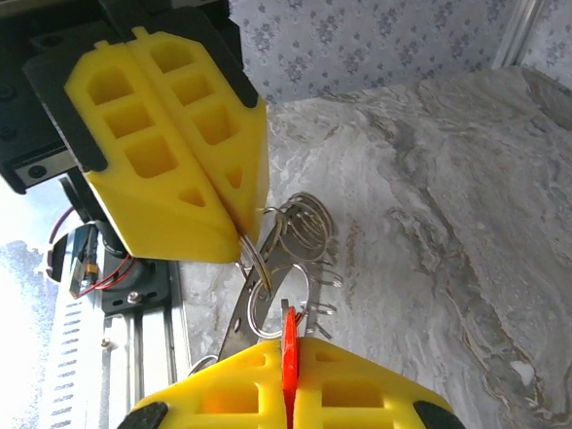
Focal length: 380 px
viewer distance to the spot at (440, 320): 37.8 cm
shallower of the spot at (444, 215) and the red-headed key at (289, 340): the red-headed key at (289, 340)
the spot at (214, 157) z-depth: 9.6 cm
farther one between the spot at (150, 29) and the spot at (563, 395): the spot at (563, 395)
Euclidean distance the spot at (150, 29) to the spot at (336, 47): 65.8 cm
the spot at (114, 374) depth value: 34.8 cm
the spot at (440, 320) ↔ the spot at (114, 374) distance: 31.7 cm
estimated depth of the spot at (336, 47): 69.8 cm
